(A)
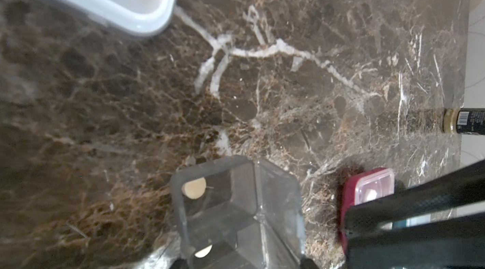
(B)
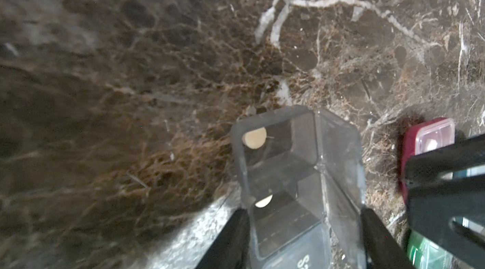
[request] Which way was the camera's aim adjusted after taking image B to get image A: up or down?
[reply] up
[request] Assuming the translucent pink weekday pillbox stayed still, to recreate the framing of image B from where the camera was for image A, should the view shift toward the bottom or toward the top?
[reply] toward the bottom
